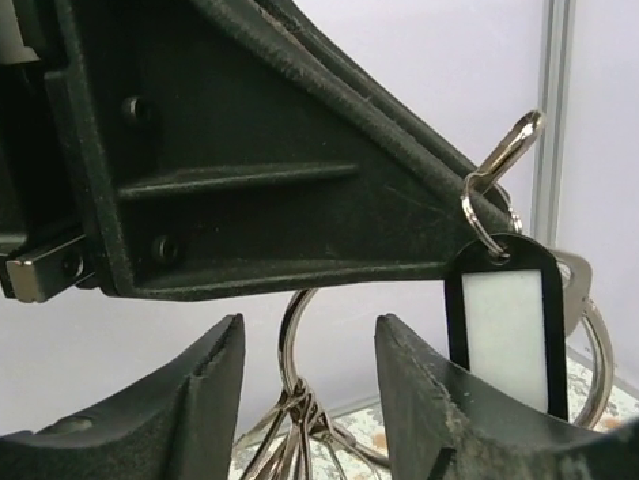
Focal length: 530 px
**Where along the depth axis is the surface at <165, 44>, counting from the camera?
(A) 106 mm
(B) 50 mm
(C) 24 mm
(D) 11 mm**
(A)

**Length of the straight line joining the surface at <165, 44> and the surface at <382, 36>?
(A) 2415 mm
(B) 335 mm
(C) 647 mm
(D) 1250 mm**
(C)

**how about the surface at <585, 220>, is it farther than 2000 mm from the camera
(A) No
(B) Yes**
(A)

**Can you tell me whether the surface at <409, 250> or the surface at <453, 420> is closer to the camera?
(A) the surface at <409, 250>
(B) the surface at <453, 420>**
(B)

**The surface at <600, 44> closer than 1000 mm to the lens?
(A) No
(B) Yes**
(B)

**What's the depth to the surface at <4, 172>?
(A) 101 mm
(B) 56 mm
(C) 18 mm
(D) 31 mm**
(A)

**I'd like the distance from the camera to the surface at <382, 36>.
(A) 332 mm
(B) 702 mm**
(B)

